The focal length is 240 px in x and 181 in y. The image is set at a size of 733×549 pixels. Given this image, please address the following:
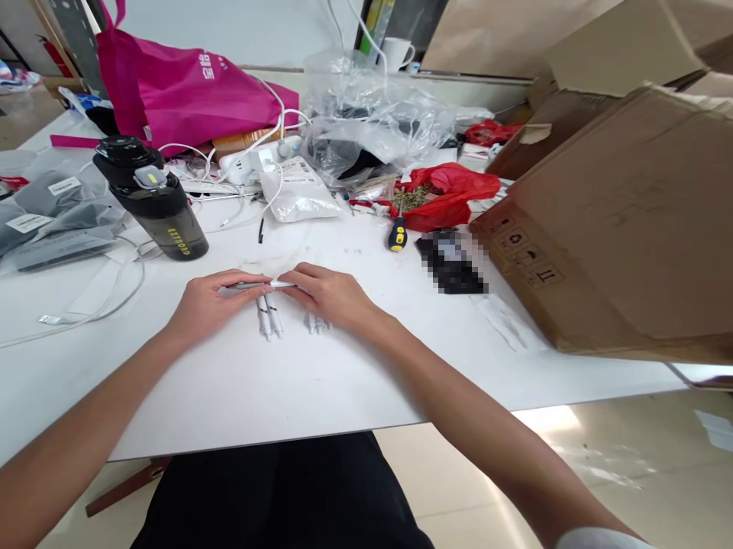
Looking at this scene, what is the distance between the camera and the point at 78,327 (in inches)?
9.09

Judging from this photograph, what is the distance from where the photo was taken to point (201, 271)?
1.136 ft

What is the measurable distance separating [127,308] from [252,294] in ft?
0.657

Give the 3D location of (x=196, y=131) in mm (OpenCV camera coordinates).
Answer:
(-349, -399, 430)

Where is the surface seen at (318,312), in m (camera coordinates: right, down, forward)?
(-0.063, 0.065, 0.305)

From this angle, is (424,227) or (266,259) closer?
(266,259)

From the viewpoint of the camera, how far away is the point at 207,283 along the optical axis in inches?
9.74

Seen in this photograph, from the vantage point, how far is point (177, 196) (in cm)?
26.1

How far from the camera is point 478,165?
2.749 feet

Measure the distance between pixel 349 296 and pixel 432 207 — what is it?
336mm

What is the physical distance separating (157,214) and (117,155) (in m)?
0.098

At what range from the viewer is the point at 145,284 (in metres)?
0.299

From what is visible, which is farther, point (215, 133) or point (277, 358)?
point (215, 133)

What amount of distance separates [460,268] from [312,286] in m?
0.326

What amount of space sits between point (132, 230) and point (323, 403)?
0.503 m

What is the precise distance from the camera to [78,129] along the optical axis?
40.1cm

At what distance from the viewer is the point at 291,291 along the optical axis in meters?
0.324

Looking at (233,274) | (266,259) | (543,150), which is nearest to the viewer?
(233,274)

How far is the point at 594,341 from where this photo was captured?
0.437m

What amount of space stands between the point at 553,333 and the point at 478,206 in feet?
1.375

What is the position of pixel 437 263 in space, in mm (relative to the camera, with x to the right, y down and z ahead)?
(123, -26, 506)

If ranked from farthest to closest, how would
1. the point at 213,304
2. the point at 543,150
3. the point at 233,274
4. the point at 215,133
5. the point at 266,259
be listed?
the point at 543,150 → the point at 215,133 → the point at 266,259 → the point at 233,274 → the point at 213,304

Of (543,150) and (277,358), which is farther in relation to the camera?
(543,150)
